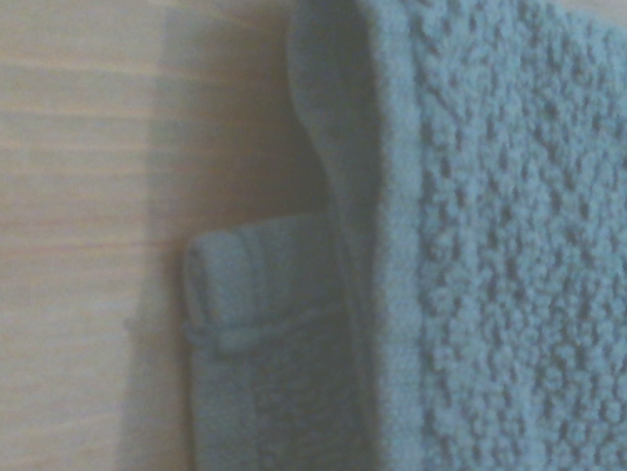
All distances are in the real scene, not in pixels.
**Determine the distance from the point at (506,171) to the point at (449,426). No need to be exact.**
4 centimetres

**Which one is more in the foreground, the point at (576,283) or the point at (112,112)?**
the point at (112,112)

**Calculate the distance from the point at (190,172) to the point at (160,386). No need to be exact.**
3 centimetres

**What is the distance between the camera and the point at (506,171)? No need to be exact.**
15 centimetres

